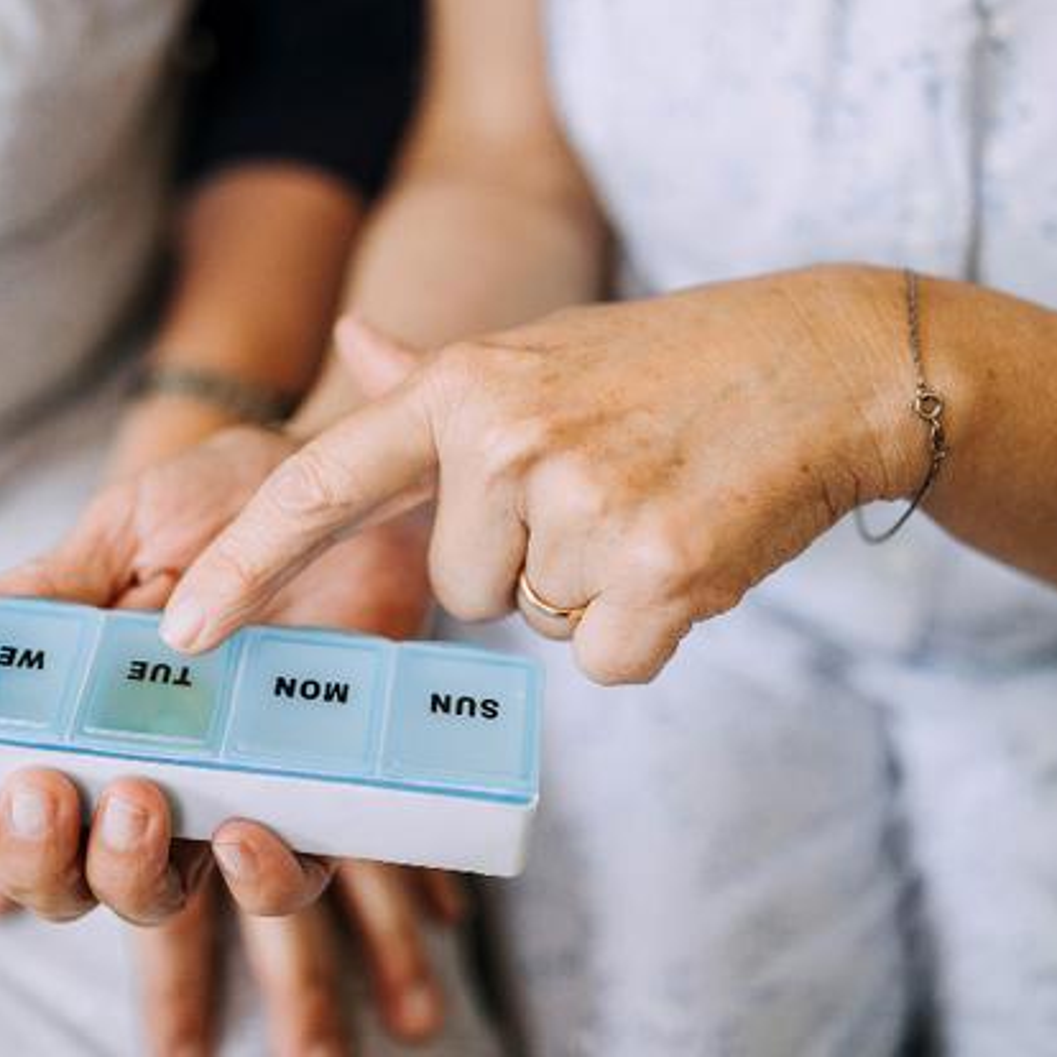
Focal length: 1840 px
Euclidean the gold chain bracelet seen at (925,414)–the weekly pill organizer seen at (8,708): 19.7 centimeters
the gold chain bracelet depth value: 37.7 centimeters
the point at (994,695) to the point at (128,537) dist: 24.1 centimeters
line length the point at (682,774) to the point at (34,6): 26.7 centimeters
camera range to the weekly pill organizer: 37.7 centimeters
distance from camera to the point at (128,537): 43.8 centimeters
